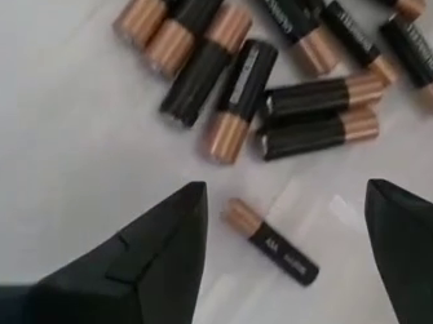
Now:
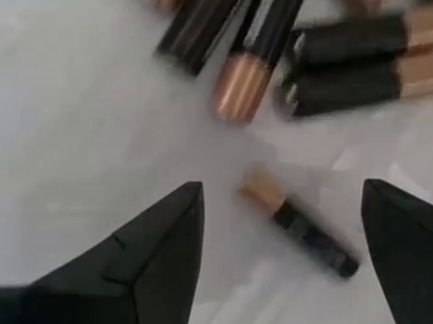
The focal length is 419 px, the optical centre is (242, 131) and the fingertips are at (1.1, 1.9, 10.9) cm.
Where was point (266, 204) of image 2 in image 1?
[246, 228]
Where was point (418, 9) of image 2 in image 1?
[355, 76]
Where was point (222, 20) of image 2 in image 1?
[212, 84]
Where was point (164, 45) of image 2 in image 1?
[166, 104]
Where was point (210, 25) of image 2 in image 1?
[202, 88]
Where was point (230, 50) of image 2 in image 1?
[218, 107]
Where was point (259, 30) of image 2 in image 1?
[241, 91]
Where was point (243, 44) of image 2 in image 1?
[229, 102]
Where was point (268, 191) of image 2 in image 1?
[247, 217]
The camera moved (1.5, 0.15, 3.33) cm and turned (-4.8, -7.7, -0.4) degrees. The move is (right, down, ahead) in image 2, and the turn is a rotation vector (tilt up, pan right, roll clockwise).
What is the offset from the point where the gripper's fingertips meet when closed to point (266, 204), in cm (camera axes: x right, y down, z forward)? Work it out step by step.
In image 1: (246, 228)
Lens distortion: small
With the camera's turn undone = (246, 228) rotated by (4.8, 7.7, 0.4) degrees = (302, 193)
Disparity in x = 302 - 266 = 36 px
Pixels from centre = 302 - 242 = 60 px
Depth = (focal length × move right - pixels from centre × move ahead) / disparity = (419 × 1.5 - 60 × 3.33) / 36 = (628.5 - 199.8) / 36 = 428.7 / 36 = 11.9 cm
Right of the camera = (x - centre x) × depth / focal length = (266 - 242) × 11.9 / 419 = 0.7 cm
Down from the camera = (y - centre y) × depth / focal length = (204 - 131) × 11.9 / 419 = 2.1 cm
From the fingertips = (right, down, depth) - fingertips = (0.7, 2.1, 11.9) - (1.1, 1.9, 10.9) = (-0.4, 0.2, 1.0) cm
Is that point where the fingertips would close? maybe
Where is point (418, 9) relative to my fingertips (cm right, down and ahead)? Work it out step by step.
In image 1: (355, 76)
Lens distortion: small
With the camera's turn undone = (355, 76) rotated by (4.8, 7.7, 0.4) degrees = (421, 37)
Disparity in y = 37 - 9 = 28 px
Pixels from centre = 37 - 131 = -94 px
Depth = (focal length × move down - pixels from centre × move ahead) / disparity = (419 × 0.15 - (-94) × 3.33) / 28 = (62.85 - (-313.02)) / 28 = 375.87 / 28 = 13.4 cm
Right of the camera = (x - centre x) × depth / focal length = (418 - 242) × 13.4 / 419 = 5.6 cm
Down from the camera = (y - centre y) × depth / focal length = (9 - 131) × 13.4 / 419 = -3.9 cm
From the fingertips = (right, down, depth) - fingertips = (5.6, -3.9, 13.4) - (1.1, 1.9, 10.9) = (4.5, -5.8, 2.5) cm
Is that point where the fingertips would close? no
